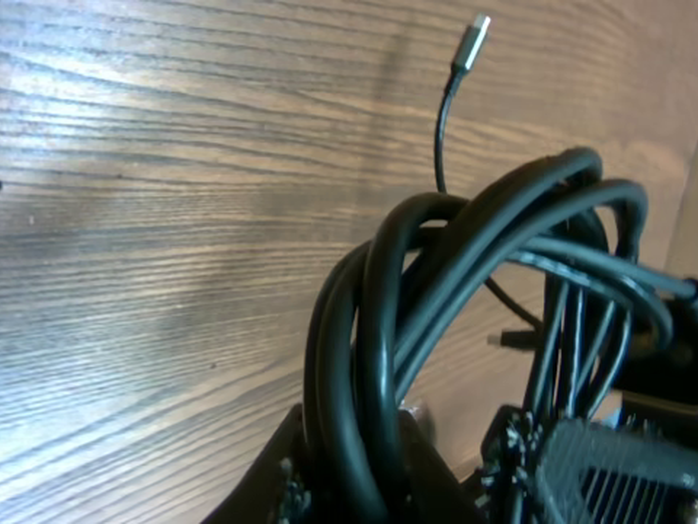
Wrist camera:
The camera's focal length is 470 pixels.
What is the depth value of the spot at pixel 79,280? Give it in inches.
8.7
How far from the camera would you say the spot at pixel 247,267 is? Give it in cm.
27.4
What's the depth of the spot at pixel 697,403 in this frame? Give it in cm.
16.5
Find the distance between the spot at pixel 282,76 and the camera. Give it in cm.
25.7
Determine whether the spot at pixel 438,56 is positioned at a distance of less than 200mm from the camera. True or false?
False
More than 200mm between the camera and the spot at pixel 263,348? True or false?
True
